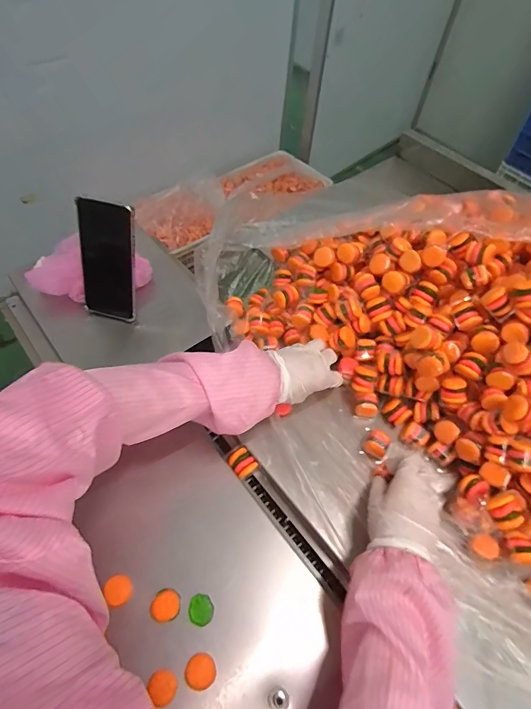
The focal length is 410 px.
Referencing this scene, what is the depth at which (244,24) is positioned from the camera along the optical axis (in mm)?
1119

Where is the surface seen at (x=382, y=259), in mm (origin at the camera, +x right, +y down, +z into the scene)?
(165, -135, 578)

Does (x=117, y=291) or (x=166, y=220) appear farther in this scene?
(x=166, y=220)

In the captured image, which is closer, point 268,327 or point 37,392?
point 37,392

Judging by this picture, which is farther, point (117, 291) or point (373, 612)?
point (117, 291)

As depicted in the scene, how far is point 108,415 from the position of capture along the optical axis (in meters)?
0.358

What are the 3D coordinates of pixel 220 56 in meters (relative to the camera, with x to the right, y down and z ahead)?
(-0.130, -0.862, 1.163)

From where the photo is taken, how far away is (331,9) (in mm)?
1544

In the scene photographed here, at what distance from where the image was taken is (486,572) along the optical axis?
462 millimetres

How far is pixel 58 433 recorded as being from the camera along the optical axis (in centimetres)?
31.3

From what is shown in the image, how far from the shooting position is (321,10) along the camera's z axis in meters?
1.564

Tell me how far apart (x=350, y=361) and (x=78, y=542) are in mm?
402

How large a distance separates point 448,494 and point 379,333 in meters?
0.224

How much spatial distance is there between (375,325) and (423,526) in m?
0.268

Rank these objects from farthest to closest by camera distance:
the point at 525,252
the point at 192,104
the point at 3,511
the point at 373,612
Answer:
the point at 192,104 → the point at 525,252 → the point at 373,612 → the point at 3,511

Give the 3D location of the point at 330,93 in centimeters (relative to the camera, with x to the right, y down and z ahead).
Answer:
(30.1, -121.4, 187.8)

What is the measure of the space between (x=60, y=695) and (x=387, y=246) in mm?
579

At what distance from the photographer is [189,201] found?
5.141 ft

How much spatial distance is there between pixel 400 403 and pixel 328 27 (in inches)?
67.59

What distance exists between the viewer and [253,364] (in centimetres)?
45.0

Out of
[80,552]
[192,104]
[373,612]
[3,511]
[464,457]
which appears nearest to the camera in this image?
[3,511]

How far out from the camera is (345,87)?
6.213 ft

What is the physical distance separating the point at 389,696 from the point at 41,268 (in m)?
0.648
